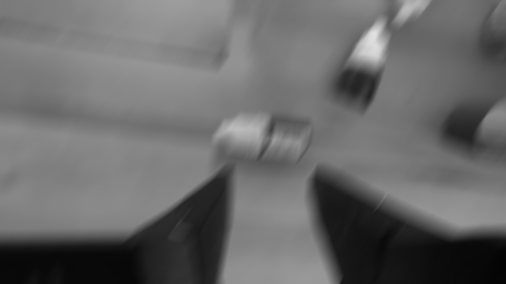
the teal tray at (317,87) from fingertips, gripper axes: right 2.8 cm, up 3.2 cm and forward 5.8 cm
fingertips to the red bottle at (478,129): 12.7 cm
